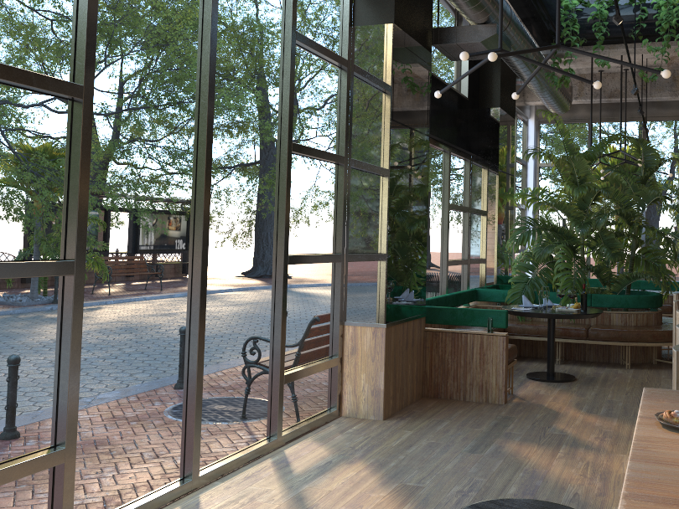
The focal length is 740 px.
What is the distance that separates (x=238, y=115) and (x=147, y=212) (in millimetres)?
1065

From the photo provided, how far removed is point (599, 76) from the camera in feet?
40.4

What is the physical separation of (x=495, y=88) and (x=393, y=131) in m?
4.11

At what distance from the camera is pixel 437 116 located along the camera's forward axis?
26.9 feet

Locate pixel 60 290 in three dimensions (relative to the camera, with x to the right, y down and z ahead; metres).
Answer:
(-1.27, 0.16, 3.60)

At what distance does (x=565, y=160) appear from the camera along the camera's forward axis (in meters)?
9.74

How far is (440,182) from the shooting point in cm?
883

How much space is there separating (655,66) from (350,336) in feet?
27.4

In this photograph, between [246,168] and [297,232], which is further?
[297,232]

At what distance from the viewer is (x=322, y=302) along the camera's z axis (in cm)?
606

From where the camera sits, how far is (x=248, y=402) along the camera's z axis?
5.12m

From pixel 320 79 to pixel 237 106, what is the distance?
4.04ft

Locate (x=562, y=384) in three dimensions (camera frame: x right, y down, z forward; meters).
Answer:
(2.32, 1.36, 7.65)

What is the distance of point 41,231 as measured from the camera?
11.4 feet

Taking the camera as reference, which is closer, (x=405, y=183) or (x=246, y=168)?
(x=246, y=168)

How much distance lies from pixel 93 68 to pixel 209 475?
246 cm

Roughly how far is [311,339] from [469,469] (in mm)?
1661

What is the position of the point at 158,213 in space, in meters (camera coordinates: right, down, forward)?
(-0.98, -0.23, 4.20)

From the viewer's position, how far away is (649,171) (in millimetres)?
9407

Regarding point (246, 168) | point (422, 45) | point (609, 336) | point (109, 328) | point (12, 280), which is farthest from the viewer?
point (609, 336)

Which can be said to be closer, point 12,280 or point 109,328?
point 12,280

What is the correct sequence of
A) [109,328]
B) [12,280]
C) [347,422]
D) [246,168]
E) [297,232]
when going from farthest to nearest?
1. [347,422]
2. [297,232]
3. [246,168]
4. [109,328]
5. [12,280]

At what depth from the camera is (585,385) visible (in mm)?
7615
